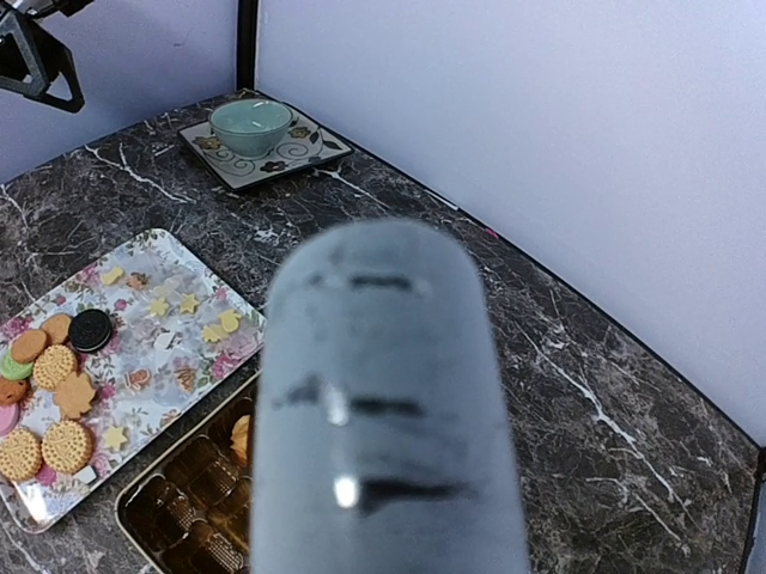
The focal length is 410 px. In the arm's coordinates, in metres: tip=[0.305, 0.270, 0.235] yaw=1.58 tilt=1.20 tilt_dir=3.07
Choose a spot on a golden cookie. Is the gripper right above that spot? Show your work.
Golden cookie: at (56, 361)
Going straight down, the gripper lands at: (313, 559)
Error right in the image: about -0.255 m
Error up in the image: about 0.124 m
Image right, in the arm's axes = (cos(yaw), sin(yaw)) = (cos(1.58), sin(1.58)) = (-0.009, 1.000)
Image up, in the arm's axes = (-sin(yaw), cos(yaw)) = (-1.000, -0.009)
Move = error right * image right + error up * image up = -0.255 * (-0.009, 1.000) + 0.124 * (-1.000, -0.009) = (-0.122, -0.256) m
Goal = tip + move = (0.305, 0.270) + (-0.122, -0.256) = (0.183, 0.014) m
Distance to move = sqrt((-0.122)^2 + (-0.256)^2) = 0.284 m
Lined up (within 0.02 m)? 0.284 >= 0.02, so no
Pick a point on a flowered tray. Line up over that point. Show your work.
Flowered tray: at (187, 365)
Going straight down, the gripper lands at: (313, 559)
Error right in the image: about -0.127 m
Error up in the image: about 0.153 m
Image right, in the arm's axes = (cos(yaw), sin(yaw)) = (cos(1.58), sin(1.58)) = (-0.009, 1.000)
Image up, in the arm's axes = (-sin(yaw), cos(yaw)) = (-1.000, -0.009)
Move = error right * image right + error up * image up = -0.127 * (-0.009, 1.000) + 0.153 * (-1.000, -0.009) = (-0.152, -0.128) m
Goal = tip + move = (0.305, 0.270) + (-0.152, -0.128) = (0.153, 0.142) m
Distance to move = sqrt((-0.152)^2 + (-0.128)^2) = 0.199 m
Lined up before the move (within 0.02 m)? 0.199 >= 0.02, so no
